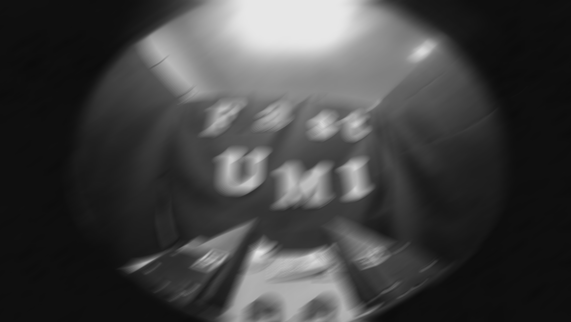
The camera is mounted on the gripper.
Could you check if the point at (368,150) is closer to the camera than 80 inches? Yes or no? Yes
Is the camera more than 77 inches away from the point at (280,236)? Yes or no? No
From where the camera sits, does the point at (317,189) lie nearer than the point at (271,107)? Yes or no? Yes
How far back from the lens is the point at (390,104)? 35.6 inches
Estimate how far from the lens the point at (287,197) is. 36.7 inches
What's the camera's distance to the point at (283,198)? 36.5 inches
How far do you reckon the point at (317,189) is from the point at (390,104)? 39.9 inches
